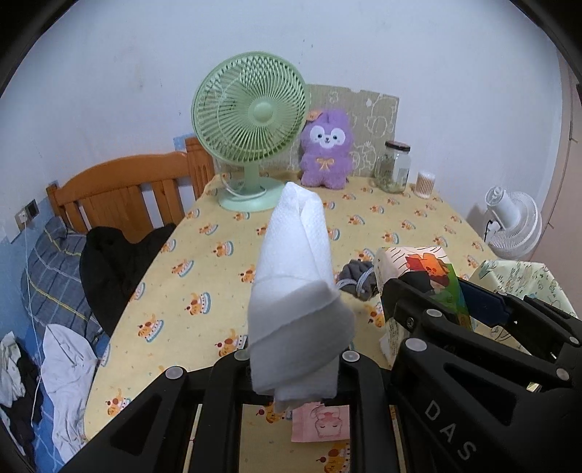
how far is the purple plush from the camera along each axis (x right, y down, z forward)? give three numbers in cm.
(8.3, -29.2, 50.9)
